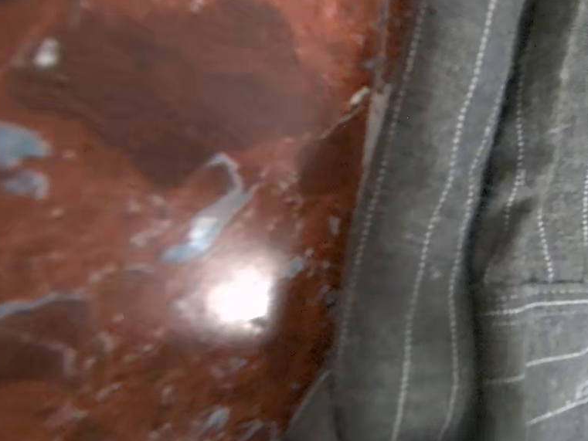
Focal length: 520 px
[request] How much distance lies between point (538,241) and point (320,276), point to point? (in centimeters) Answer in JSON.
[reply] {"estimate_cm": 4.4}
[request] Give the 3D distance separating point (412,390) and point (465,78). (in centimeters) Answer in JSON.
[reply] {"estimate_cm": 5.1}
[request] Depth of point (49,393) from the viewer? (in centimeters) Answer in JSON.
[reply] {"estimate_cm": 8.1}
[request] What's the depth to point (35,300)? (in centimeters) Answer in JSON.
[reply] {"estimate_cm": 7.6}
